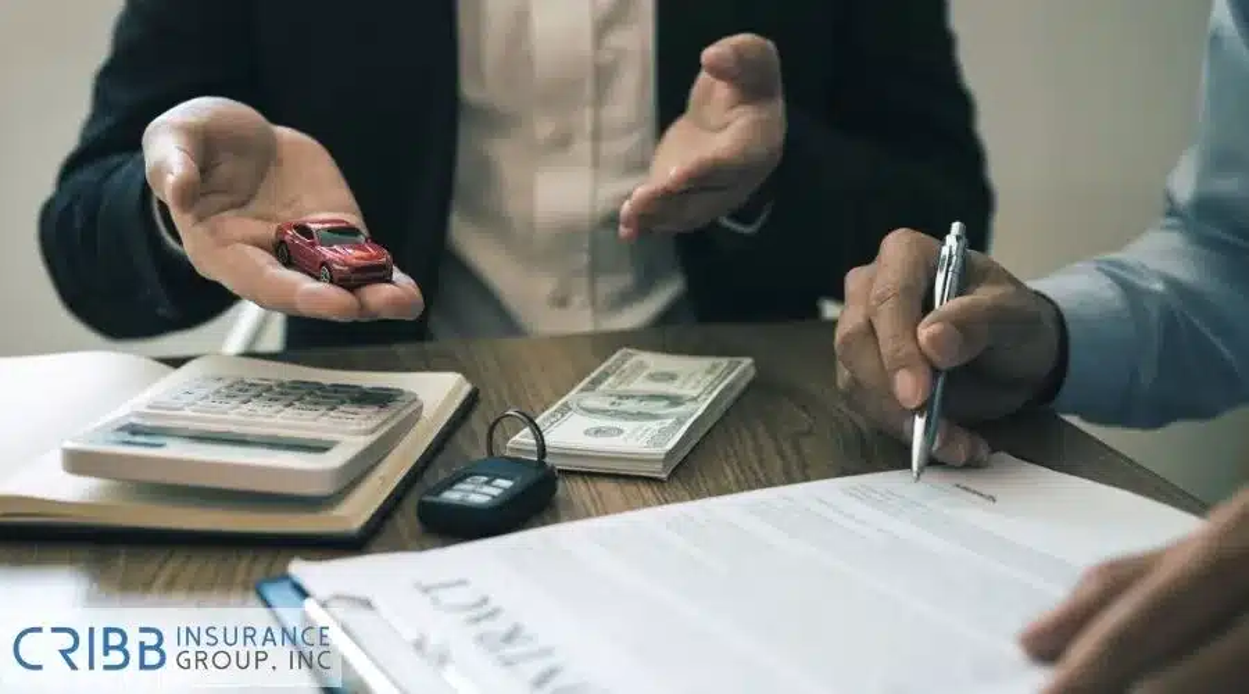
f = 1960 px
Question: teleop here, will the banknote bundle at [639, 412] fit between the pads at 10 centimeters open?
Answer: Yes.

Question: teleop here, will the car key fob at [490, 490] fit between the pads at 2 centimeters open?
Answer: No.

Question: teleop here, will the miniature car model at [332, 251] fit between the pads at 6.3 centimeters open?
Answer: Yes.

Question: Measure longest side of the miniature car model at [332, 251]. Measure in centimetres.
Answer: 6.2 centimeters.

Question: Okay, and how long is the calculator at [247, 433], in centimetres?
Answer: 16.4 centimeters.

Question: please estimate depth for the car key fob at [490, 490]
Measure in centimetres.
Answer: 88.0 centimeters.

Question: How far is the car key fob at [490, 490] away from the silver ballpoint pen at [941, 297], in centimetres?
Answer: 26.2 centimeters.

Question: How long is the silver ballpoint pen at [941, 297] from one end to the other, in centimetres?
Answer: 13.2 centimeters.

